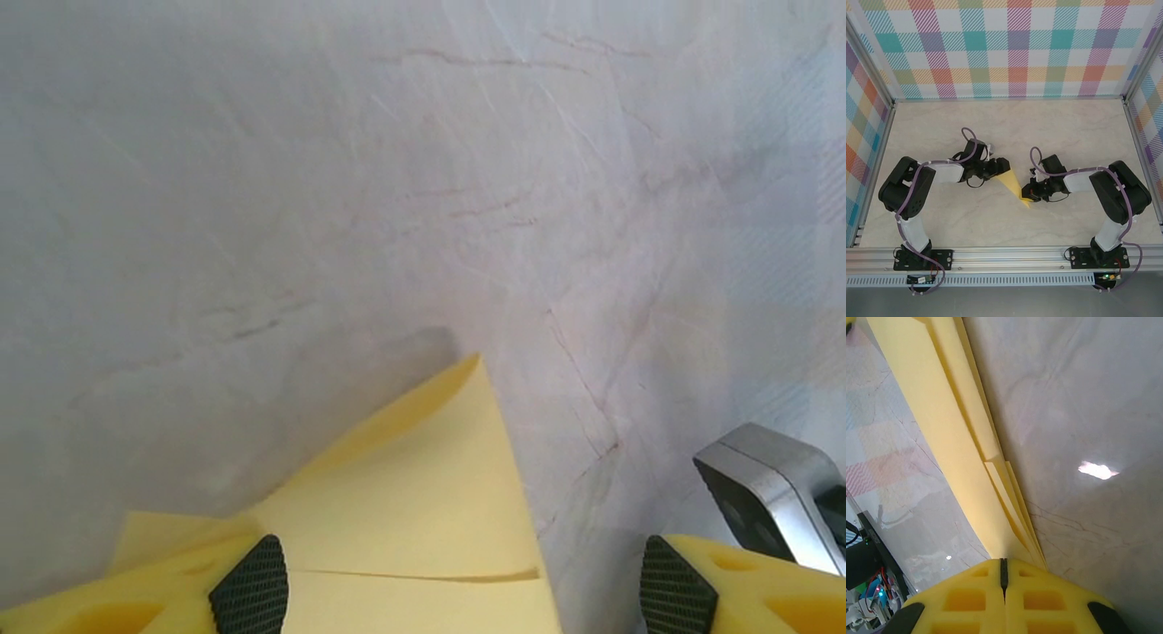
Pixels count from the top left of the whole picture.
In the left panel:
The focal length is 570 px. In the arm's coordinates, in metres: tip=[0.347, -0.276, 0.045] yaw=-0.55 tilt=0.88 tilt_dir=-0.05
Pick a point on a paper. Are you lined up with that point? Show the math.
Paper: at (421, 522)
Where the gripper would land if it went straight down: (363, 524)
Offset right in the image ≈ 0.015 m
Offset up in the image ≈ -0.004 m
Image right, in the arm's axes = (cos(yaw), sin(yaw)) = (cos(-0.55), sin(-0.55)) = (0.853, -0.523)
Image up, in the arm's axes = (-sin(yaw), cos(yaw)) = (0.523, 0.853)
Move = offset right × image right + offset up × image up = 0.015 × (0.853, -0.523) + (-0.004) × (0.523, 0.853) = (0.011, -0.011) m
Target = tip + move = (0.347, -0.276) + (0.011, -0.011) = (0.358, -0.287) m
Distance to move = √(0.011² + (-0.011)²) = 0.016 m
Lined up (within 0.02 m)? 0.016 < 0.02, so yes
